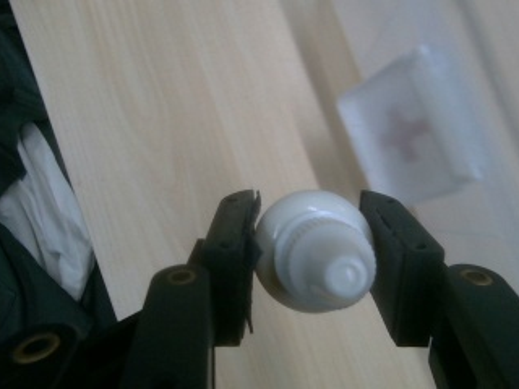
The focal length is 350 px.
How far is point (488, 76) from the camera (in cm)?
25.3
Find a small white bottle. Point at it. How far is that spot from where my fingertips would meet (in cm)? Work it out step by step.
Where the fingertips would meet: pixel (301, 214), depth: about 11.2 cm
Small white bottle: pixel (312, 250), depth: about 7.7 cm
Ahead = object depth - fingertip depth = 7.7 - 11.2 = -3.5 cm
Right of the fingertips: about 0.0 cm
Down from the fingertips: about 0.6 cm
Distance = sqrt(ahead^2 + right^2 + down^2) = sqrt((-3.5)^2 + 0.0^2 + 0.6^2) = 3.6 cm
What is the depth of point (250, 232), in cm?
8.9
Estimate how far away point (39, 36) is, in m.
0.245
